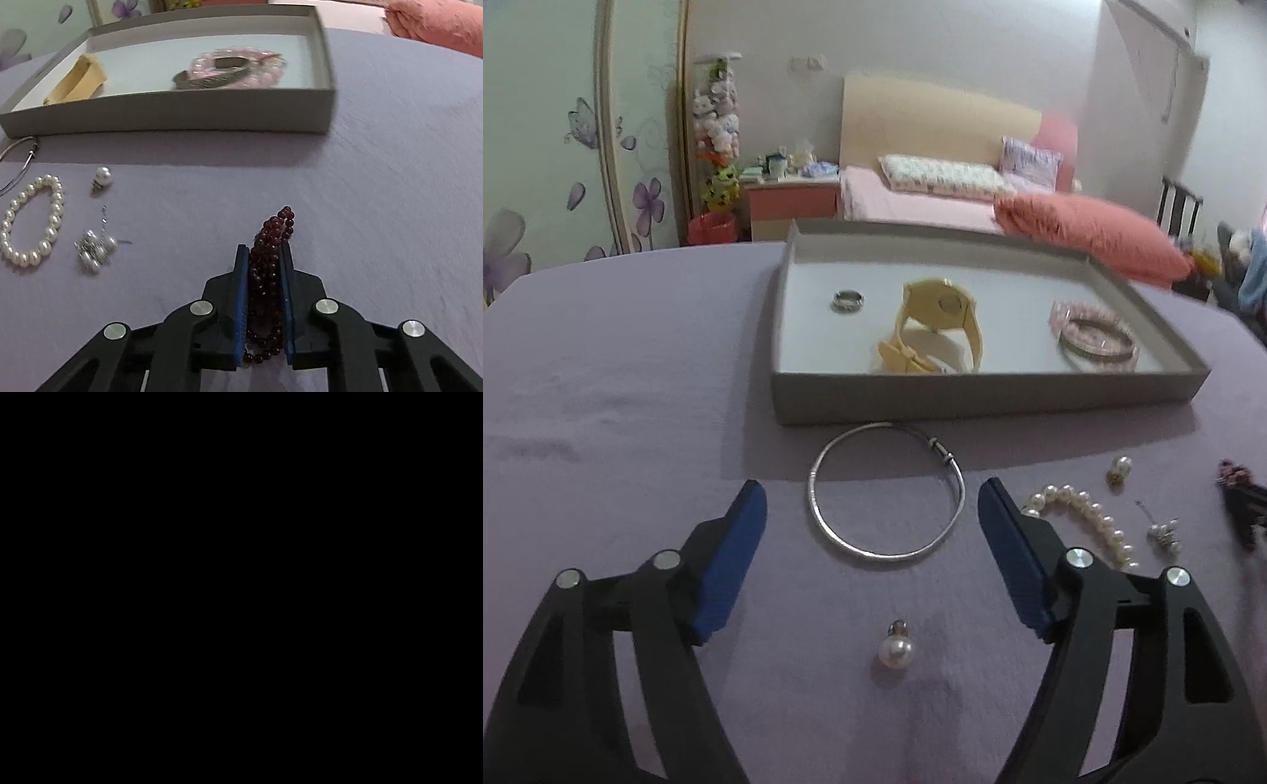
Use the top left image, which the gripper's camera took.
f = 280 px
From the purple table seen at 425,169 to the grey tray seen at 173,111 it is 170 millimeters.
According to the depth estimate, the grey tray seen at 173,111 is 179 millimeters from the camera.
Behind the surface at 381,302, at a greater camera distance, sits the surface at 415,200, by 30 millimeters.
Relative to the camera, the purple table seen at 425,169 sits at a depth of 153 millimeters.
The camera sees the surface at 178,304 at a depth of 122 millimeters.
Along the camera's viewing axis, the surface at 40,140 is 217 millimeters out.
